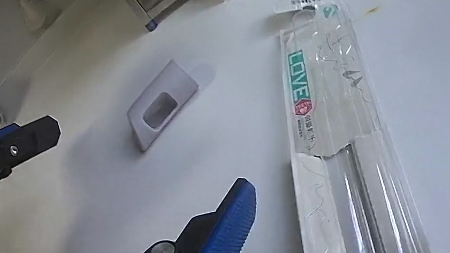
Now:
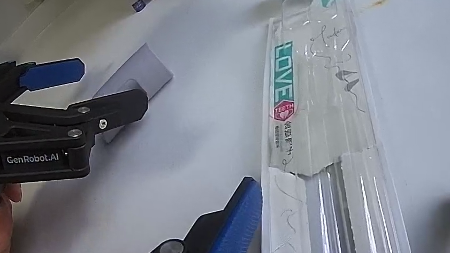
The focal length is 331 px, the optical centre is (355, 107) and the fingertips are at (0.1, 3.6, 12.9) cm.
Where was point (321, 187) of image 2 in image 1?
[340, 164]
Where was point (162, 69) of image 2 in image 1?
[190, 81]
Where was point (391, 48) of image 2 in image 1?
[388, 49]
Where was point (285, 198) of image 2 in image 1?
[312, 175]
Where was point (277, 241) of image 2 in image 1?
[310, 208]
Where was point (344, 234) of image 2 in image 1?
[364, 197]
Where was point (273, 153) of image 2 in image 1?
[298, 142]
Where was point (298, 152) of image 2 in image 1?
[319, 138]
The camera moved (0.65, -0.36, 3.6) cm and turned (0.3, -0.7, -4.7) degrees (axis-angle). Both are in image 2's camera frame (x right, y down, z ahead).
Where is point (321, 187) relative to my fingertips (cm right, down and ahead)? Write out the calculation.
In image 1: (340, 164)
Lens distortion: too large to triangulate
Estimated depth ≈ 13.5 cm
Right of the camera = (x − centre x) × depth / focal length = (321 − 355) × 13.5 / 331 = -1.4 cm
Down from the camera = (y − centre y) × depth / focal length = (187 − 107) × 13.5 / 331 = 3.3 cm
Offset = (right, down, depth) − fingertips = (-1.4, 3.3, 13.5) − (0.1, 3.6, 12.9) = (-1.5, -0.3, 0.6) cm
Would the fingertips close on that exact spot? maybe
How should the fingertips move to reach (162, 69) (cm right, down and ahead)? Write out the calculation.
In image 1: (190, 81)
Lens distortion: too large to triangulate
Estimated depth ≈ 17.8 cm
Right of the camera ≈ -11.9 cm
Down from the camera ≈ -2.3 cm
Offset = (right, down, depth) − fingertips = (-11.9, -2.3, 17.8) − (0.1, 3.6, 12.9) = (-12.0, -5.9, 4.9) cm
Would the fingertips close on that exact spot? no
